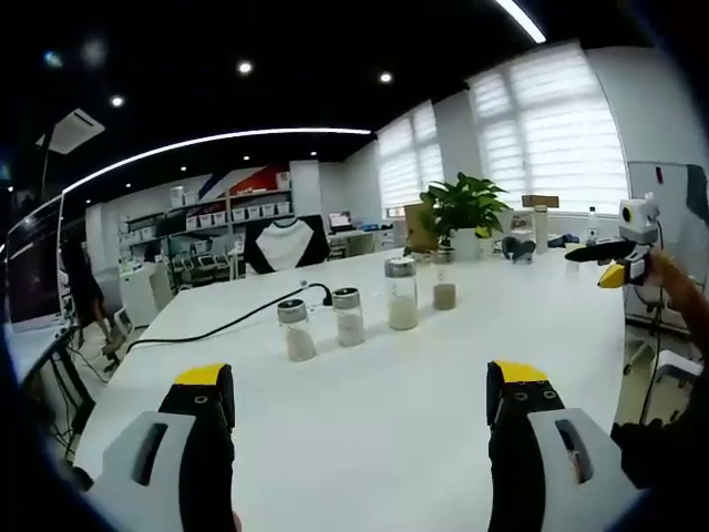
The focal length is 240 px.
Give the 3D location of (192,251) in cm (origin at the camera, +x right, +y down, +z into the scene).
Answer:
(-349.5, -26.0, 386.8)

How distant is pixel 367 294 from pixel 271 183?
4.876 meters

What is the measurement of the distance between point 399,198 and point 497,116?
220.2cm

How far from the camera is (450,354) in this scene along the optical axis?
12.01 inches

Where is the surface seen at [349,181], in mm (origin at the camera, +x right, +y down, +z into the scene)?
(-298, -1984, 5367)

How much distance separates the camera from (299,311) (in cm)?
31.7

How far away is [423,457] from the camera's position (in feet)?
0.480

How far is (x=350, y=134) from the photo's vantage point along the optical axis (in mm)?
4566

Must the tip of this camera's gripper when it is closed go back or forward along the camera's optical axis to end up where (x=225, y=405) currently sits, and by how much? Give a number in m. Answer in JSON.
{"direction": "back", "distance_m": 0.053}

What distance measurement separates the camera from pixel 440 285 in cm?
45.3

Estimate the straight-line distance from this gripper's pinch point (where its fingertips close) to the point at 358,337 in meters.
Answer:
0.251

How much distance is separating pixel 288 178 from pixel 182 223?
8.494 ft

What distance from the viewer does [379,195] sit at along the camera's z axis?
4.351 meters

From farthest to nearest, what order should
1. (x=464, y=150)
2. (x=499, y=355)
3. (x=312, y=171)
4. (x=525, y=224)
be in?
(x=312, y=171) > (x=464, y=150) > (x=525, y=224) > (x=499, y=355)

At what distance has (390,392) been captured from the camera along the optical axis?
9.60 inches

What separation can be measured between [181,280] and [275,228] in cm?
385.8

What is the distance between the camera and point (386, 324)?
0.433 metres

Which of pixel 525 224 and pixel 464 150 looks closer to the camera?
pixel 525 224

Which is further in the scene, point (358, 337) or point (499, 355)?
point (358, 337)

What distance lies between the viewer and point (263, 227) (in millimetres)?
1202

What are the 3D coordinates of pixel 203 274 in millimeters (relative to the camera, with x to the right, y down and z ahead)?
(-3042, 204, 3719)

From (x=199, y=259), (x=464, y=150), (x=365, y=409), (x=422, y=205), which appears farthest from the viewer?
(x=199, y=259)

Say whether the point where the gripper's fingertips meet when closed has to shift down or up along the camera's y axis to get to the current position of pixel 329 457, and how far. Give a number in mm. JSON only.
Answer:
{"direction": "down", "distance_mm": 126}

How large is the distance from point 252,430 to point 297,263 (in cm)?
102.2

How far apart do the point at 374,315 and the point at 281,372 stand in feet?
0.785

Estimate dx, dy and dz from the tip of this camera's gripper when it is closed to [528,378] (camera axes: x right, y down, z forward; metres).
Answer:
(0.069, -0.005, -0.058)

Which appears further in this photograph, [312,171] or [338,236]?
[312,171]
